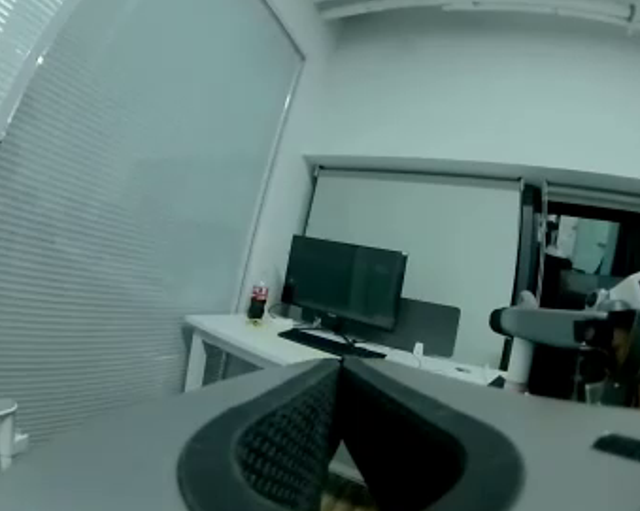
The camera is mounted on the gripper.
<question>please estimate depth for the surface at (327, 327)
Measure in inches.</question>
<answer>56.0 inches</answer>
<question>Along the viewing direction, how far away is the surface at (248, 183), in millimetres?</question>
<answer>1380 millimetres</answer>
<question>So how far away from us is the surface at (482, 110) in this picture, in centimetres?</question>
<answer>128.9 centimetres</answer>
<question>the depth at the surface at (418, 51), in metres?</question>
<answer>1.502 metres</answer>
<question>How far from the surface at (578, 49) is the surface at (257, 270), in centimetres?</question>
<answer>234.6 centimetres</answer>
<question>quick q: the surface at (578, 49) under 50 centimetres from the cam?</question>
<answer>No</answer>
